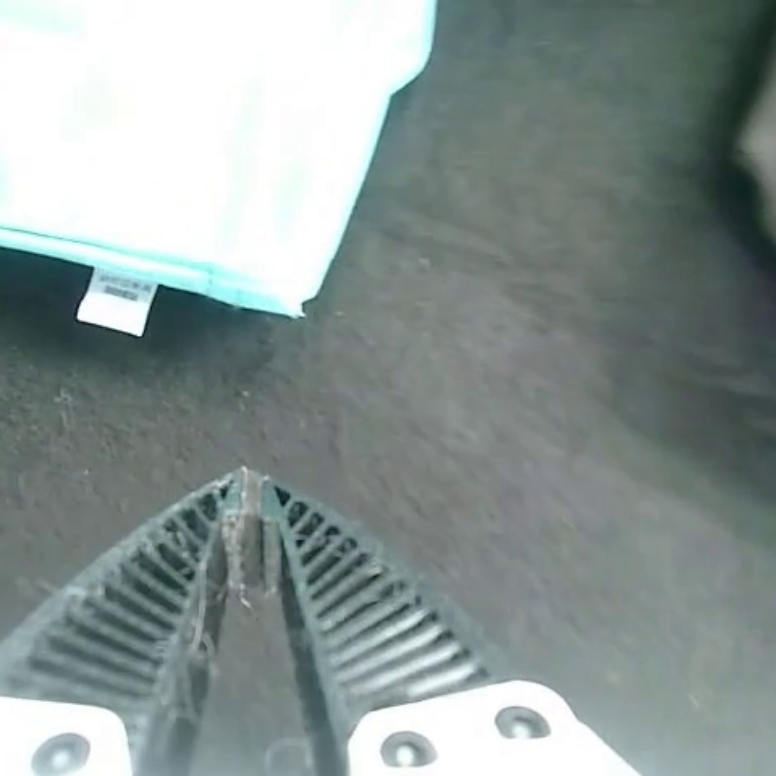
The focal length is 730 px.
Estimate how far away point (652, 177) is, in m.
0.186
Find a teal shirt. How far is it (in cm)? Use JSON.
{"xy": [99, 115], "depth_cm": 16.6}
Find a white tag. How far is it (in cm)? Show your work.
Location: (122, 303)
Edge pixels: (84, 294), (149, 311)
Size in pixels = √((149 − 84)² + (311 − 294)²) = 67 px
Actual size ≈ 1.6 cm
Distance from the camera = focal length × actual size ÷ size in pixels = 730 × 1.6 ÷ 67 = 17.4 cm
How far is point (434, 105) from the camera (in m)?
0.181
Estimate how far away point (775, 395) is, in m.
0.190
